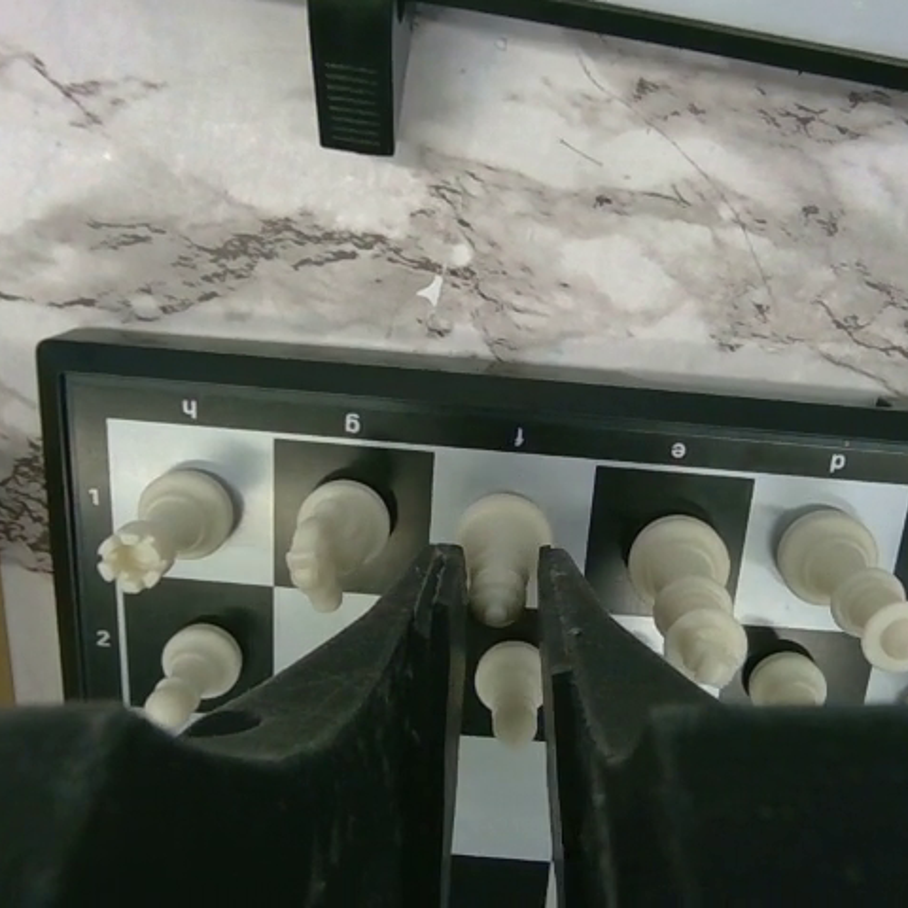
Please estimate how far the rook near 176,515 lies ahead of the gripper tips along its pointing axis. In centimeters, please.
0.9 centimeters
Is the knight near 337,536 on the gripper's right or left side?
Left
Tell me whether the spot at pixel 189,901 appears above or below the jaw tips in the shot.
Below
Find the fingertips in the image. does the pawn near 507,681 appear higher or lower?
Lower
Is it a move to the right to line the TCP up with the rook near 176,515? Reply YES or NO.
NO
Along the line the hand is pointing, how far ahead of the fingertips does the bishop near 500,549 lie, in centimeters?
0.7 centimeters
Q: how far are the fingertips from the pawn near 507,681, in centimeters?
3.1 centimeters
